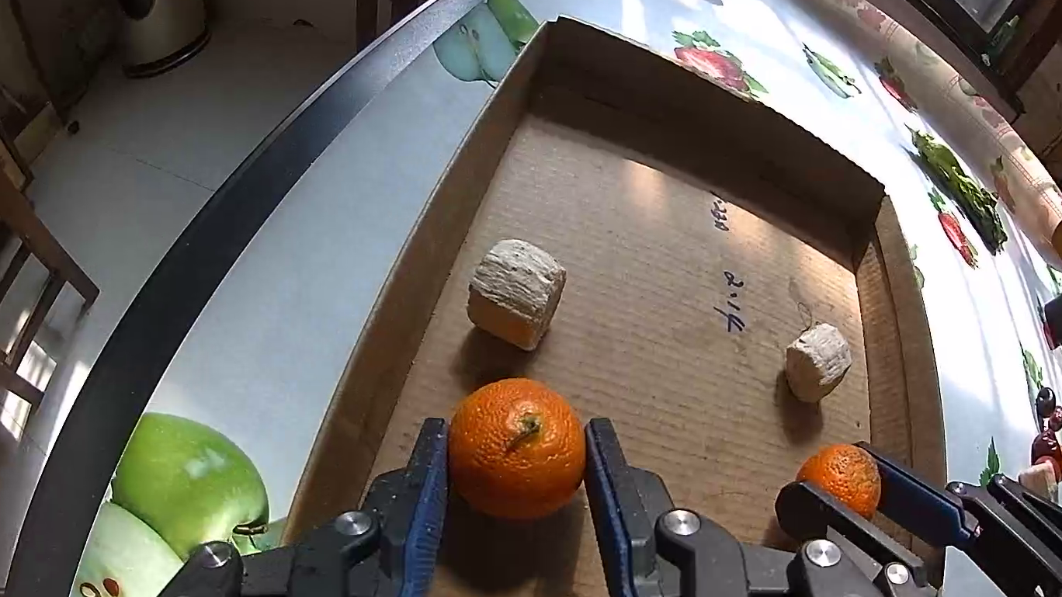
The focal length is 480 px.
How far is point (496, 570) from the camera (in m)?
0.116
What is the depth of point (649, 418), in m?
0.147
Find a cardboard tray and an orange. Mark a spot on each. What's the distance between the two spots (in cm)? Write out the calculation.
Cardboard tray: pixel (665, 188), depth ≈ 19.9 cm
Orange: pixel (514, 436), depth ≈ 10.2 cm
Gap across the image ≈ 10.4 cm
Depth gap = 19.9 - 10.2 = 9.7 cm
Straight-line distance = √(gap across the image² + depth gap²) = √(10.4² + 9.7²) = 14.2 cm
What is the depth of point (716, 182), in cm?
21.0
